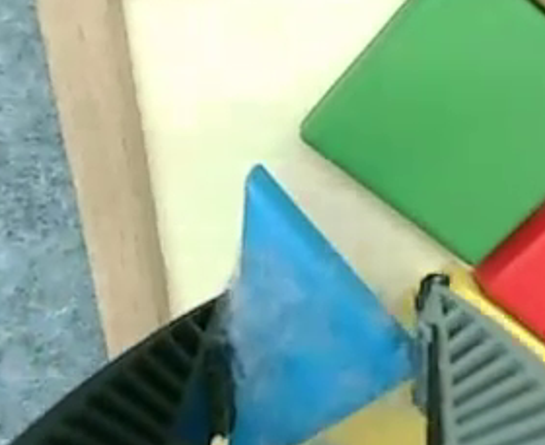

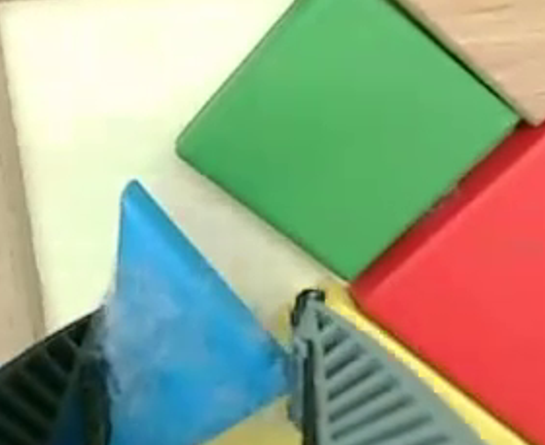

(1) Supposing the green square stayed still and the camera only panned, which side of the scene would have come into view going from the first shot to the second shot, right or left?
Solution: Right
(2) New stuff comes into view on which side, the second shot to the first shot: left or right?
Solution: Left
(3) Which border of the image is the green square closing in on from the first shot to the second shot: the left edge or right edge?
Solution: Left edge
